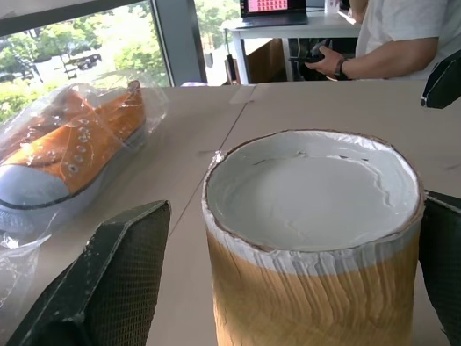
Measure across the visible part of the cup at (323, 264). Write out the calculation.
Physical span ≈ 4.7 cm
Endpoints: (212, 264), (415, 264)
Span in pixels = 415 − 212 = 203 px
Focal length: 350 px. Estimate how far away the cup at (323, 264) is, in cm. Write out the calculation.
Distance = focal length × physical span ÷ span in pixels = 350 × 4.7 ÷ 203 = 8.1 cm
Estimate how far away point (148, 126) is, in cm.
51.9
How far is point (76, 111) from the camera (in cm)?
41.0
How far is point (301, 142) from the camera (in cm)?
10.8
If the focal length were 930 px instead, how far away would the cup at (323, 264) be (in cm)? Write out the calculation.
Distance = focal length × physical span ÷ span in pixels = 930 × 4.7 ÷ 203 = 21.5 cm
